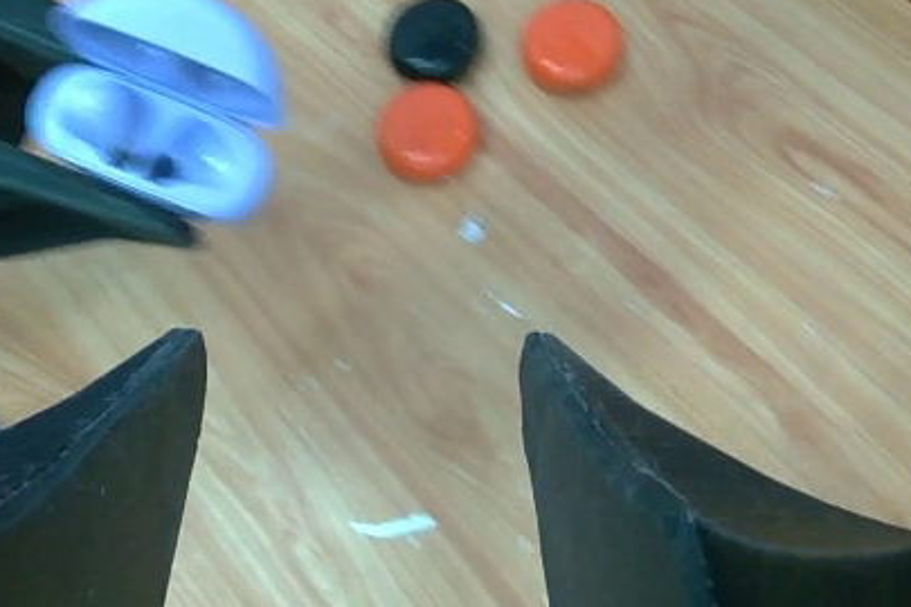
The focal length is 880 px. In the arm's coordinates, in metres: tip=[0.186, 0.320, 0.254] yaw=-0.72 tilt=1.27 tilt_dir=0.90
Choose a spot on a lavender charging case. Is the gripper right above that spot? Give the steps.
Lavender charging case: pixel (176, 79)
Where the gripper would land: (464, 510)
Offset right in the image ≈ -0.037 m
Offset up in the image ≈ 0.056 m
Image right, in the arm's axes = (cos(yaw), sin(yaw)) = (cos(-0.72), sin(-0.72)) = (0.752, -0.659)
Image up, in the arm's axes = (-sin(yaw), cos(yaw)) = (0.659, 0.752)
Move = offset right · image right + offset up · image up = -0.037 · (0.752, -0.659) + 0.056 · (0.659, 0.752) = (0.009, 0.066) m
New position = tip + move = (0.186, 0.320) + (0.009, 0.066) = (0.195, 0.386) m
Distance to move = √(0.009² + 0.066²) = 0.067 m
Lined up (within 0.02 m)? 0.067 ≥ 0.02, so no
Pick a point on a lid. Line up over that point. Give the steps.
Lid: pixel (167, 34)
Where the gripper would land: (464, 510)
Offset right in the image ≈ -0.035 m
Offset up in the image ≈ 0.060 m
Image right, in the arm's axes = (cos(yaw), sin(yaw)) = (cos(-0.72), sin(-0.72)) = (0.752, -0.659)
Image up, in the arm's axes = (-sin(yaw), cos(yaw)) = (0.659, 0.752)
Move = offset right · image right + offset up · image up = -0.035 · (0.752, -0.659) + 0.060 · (0.659, 0.752) = (0.013, 0.068) m
New position = tip + move = (0.186, 0.320) + (0.013, 0.068) = (0.199, 0.388) m
Distance to move = √(0.013² + 0.068²) = 0.069 m
Lined up before moving (within 0.02 m)? 0.069 ≥ 0.02, so no
